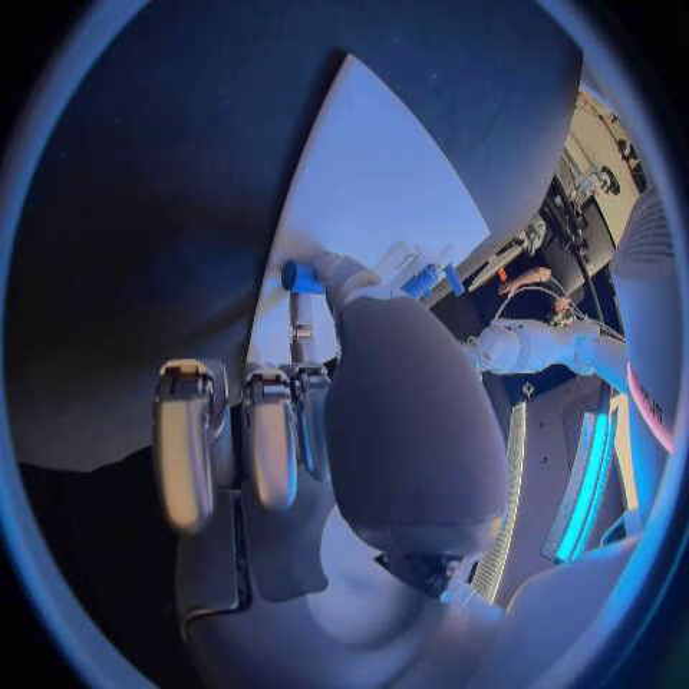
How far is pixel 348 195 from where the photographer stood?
0.294ft

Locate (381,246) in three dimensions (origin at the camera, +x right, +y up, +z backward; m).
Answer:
(0.034, 0.063, -0.148)

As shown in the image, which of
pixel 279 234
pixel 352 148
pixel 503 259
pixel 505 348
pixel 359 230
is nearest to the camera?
pixel 352 148

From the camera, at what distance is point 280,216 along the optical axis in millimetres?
83

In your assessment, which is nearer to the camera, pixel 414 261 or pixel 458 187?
pixel 458 187

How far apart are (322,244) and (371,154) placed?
5.1 centimetres

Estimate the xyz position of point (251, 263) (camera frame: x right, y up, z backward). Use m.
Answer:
(-0.048, 0.036, -0.098)

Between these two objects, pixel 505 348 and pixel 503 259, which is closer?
pixel 505 348

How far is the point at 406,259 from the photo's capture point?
15.8cm

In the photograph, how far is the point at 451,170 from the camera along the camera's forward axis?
10.2 centimetres

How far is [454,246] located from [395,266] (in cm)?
14.3

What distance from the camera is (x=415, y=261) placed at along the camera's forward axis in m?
0.170

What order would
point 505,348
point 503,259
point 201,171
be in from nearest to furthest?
point 201,171 < point 505,348 < point 503,259

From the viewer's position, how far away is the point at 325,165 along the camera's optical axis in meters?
0.069

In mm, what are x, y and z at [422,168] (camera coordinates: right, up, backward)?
(50, 84, -93)

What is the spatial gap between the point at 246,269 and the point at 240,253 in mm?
12

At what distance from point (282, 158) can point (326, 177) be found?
2.2 centimetres

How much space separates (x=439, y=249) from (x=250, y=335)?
23.0cm

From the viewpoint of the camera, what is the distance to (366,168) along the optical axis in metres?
0.080

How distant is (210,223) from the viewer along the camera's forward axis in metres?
0.064

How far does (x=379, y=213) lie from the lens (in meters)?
0.112

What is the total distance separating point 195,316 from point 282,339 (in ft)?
0.325

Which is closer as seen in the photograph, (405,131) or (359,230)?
(405,131)
